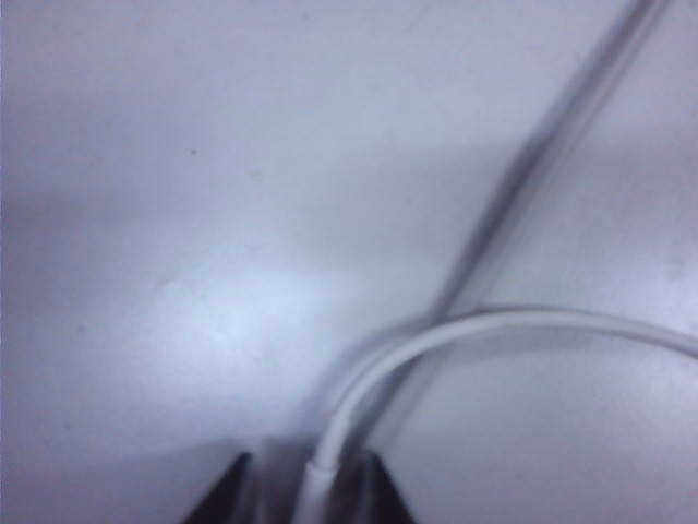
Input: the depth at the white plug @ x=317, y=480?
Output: roughly 9.5 cm
